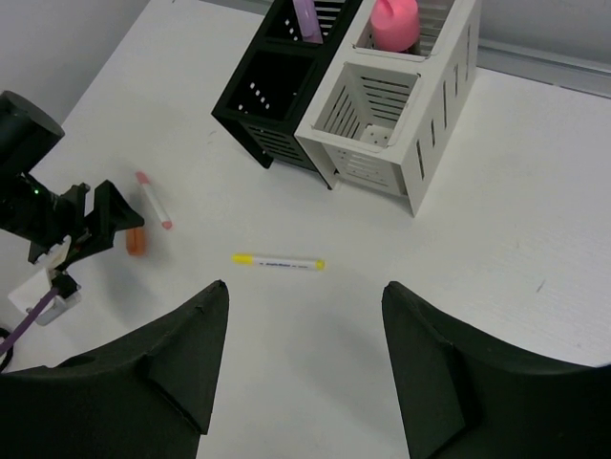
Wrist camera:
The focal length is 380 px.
**Tell me the move, in the camera's own directions (left/right, up/down, forward/back), that brings the black holder seen at (267, 105) to where the lilac marker seen at (307, 19) is. Report lengths in m.**
Right 0.049m, up 0.087m, back 0.032m.

**Name the horizontal side of the white holder seen at (382, 124), as seen in the picture, where the gripper is.**
Left.

**Moving 0.5m along the pointing direction, do the gripper's fingertips overshoot the white holder seen at (382, 124)?**
Yes.

**In image coordinates, must the white holder seen at (382, 124) move up or down to reach the lilac marker seen at (307, 19)?**
Up.

